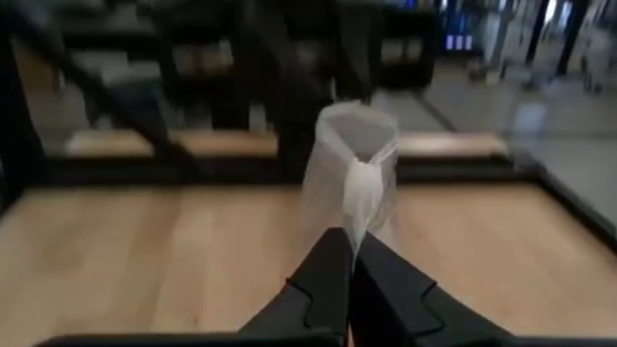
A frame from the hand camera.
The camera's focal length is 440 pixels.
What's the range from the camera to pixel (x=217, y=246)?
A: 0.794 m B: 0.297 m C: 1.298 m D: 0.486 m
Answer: D
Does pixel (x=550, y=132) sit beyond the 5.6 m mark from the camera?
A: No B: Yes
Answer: A
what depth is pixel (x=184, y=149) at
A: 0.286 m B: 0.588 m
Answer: B
